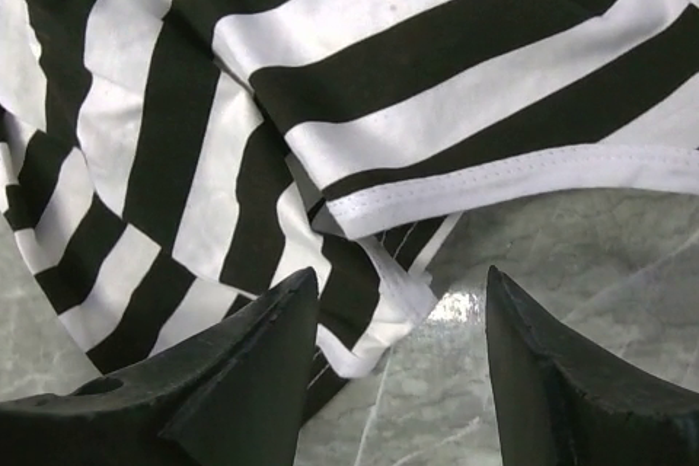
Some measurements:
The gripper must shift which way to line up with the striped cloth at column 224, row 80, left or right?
left

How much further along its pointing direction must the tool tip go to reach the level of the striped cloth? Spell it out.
seven centimetres

